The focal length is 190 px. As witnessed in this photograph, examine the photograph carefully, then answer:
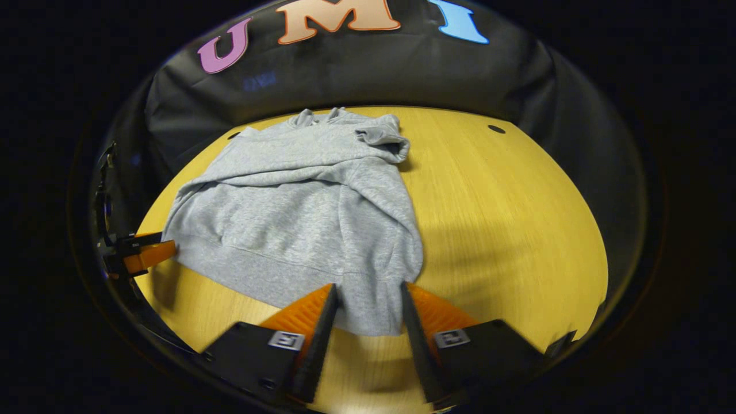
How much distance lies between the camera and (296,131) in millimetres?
318

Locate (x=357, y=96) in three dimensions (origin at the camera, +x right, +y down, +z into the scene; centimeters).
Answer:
(-3.3, -41.0, 47.0)

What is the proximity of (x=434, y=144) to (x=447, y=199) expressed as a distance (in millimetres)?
158

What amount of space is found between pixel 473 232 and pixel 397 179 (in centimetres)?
11.3

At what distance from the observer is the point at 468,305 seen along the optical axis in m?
0.124

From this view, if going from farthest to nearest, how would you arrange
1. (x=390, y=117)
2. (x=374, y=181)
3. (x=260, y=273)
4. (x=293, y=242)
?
1. (x=390, y=117)
2. (x=374, y=181)
3. (x=293, y=242)
4. (x=260, y=273)

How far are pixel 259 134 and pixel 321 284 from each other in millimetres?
405

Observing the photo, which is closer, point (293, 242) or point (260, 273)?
point (260, 273)

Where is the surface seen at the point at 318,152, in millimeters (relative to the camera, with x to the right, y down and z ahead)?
(-72, -97, 246)

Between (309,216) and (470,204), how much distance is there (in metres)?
0.193

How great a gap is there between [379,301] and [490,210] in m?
0.176

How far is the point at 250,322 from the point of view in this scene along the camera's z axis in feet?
0.378

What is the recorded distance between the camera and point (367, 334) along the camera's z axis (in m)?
0.113

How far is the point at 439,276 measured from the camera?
0.482 ft

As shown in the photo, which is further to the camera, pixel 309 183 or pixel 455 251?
pixel 309 183

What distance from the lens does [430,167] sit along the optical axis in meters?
0.255

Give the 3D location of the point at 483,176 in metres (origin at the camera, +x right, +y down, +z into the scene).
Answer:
(0.176, -0.062, 0.238)

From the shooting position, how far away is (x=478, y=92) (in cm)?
40.4

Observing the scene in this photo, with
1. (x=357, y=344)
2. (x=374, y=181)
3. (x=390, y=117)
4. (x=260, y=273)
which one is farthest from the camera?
(x=390, y=117)

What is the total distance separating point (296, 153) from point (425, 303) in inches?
10.49

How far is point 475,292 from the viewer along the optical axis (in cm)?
13.1

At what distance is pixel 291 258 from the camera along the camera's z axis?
16.6 cm

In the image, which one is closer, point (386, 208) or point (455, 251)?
point (455, 251)
